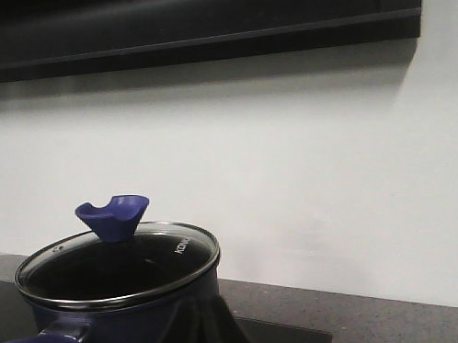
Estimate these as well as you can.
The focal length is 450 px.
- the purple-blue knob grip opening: 4.9 cm.
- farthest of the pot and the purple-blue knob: The purple-blue knob.
